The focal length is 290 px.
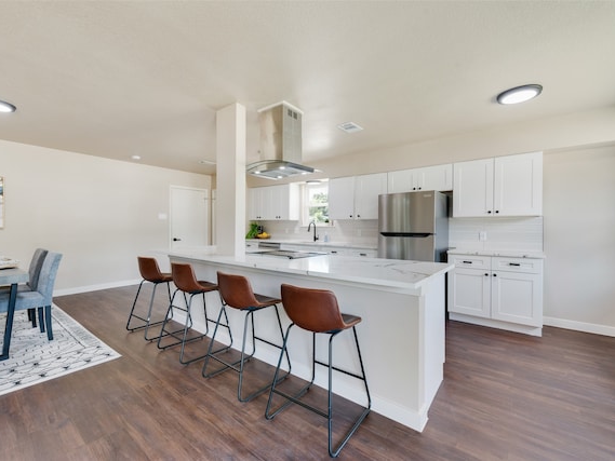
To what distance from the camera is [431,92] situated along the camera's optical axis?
2.71 meters

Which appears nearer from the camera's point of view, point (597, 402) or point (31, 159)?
point (597, 402)

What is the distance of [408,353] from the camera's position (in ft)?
5.96

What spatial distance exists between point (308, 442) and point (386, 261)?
1.45m

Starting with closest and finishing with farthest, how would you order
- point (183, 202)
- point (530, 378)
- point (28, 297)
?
point (530, 378), point (28, 297), point (183, 202)

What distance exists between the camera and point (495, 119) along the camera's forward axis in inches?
133

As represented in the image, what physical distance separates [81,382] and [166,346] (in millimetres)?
772

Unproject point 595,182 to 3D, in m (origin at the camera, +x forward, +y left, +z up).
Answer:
(3.37, -3.31, 0.55)

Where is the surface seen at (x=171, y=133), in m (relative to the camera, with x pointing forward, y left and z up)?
(3.85, 1.87, 1.33)

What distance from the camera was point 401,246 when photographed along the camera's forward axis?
158 inches

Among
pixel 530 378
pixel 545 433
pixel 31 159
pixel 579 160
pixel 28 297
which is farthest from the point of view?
pixel 31 159

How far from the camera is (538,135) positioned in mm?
3414

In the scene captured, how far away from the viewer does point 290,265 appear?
229 cm

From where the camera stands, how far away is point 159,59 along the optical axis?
2158 millimetres

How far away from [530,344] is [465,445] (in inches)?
79.2

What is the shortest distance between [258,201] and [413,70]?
461cm

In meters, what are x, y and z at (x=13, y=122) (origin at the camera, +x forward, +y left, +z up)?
(3.41, 3.61, 1.33)

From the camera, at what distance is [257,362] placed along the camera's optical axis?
2.64 m

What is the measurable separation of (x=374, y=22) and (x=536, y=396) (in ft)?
9.27

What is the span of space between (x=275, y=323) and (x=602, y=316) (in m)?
3.73

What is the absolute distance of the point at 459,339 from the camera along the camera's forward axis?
10.5ft

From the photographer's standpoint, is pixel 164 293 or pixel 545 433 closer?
pixel 545 433

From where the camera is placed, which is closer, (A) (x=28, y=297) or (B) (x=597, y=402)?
(B) (x=597, y=402)
